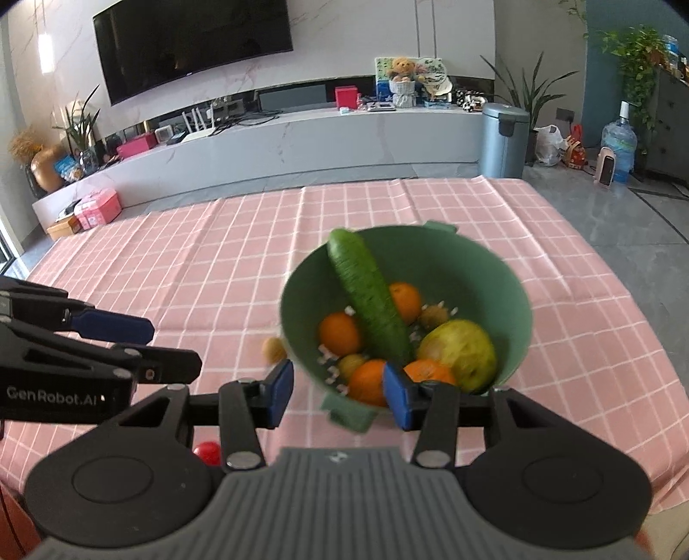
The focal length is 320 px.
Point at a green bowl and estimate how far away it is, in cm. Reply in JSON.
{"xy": [451, 269], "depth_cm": 30.5}
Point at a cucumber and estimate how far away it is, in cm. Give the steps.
Position in the image: (386, 337)
Opposite edges: (352, 305), (389, 290)
Size in the image = √((389 - 352)² + (305 - 290)²) = 40 px
Actual size ≈ 3.3 cm
Distance = focal length × actual size / size in the image = 320 × 3.3 / 40 = 26.4 cm
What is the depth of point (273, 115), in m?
1.666
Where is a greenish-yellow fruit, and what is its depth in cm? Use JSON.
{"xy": [460, 345], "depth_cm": 22.1}
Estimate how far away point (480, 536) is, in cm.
3.6
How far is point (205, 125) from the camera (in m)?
1.646
